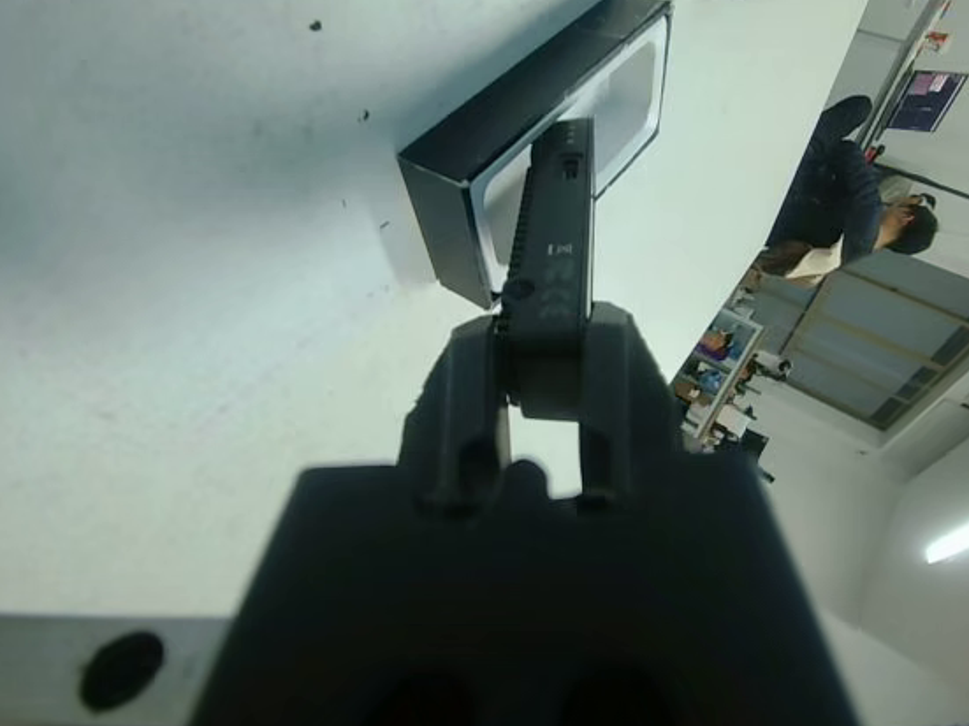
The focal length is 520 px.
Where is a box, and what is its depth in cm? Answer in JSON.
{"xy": [600, 71], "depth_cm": 15.0}
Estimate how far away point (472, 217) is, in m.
0.132
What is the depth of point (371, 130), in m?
0.121
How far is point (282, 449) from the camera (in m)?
0.147
